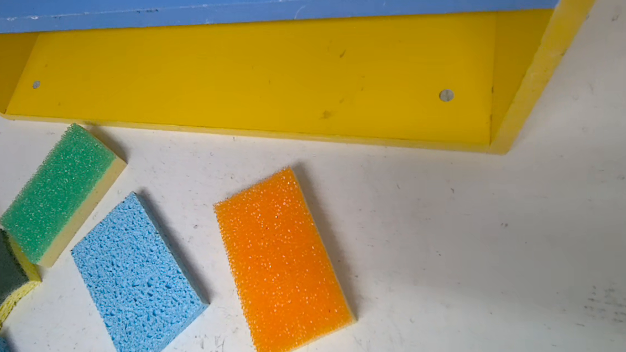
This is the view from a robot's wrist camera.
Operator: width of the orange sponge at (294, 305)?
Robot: roughly 2.7 inches
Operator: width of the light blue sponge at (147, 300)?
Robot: roughly 3.0 inches
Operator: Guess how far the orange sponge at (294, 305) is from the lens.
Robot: roughly 10.0 inches
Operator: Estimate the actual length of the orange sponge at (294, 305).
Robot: roughly 4.4 inches
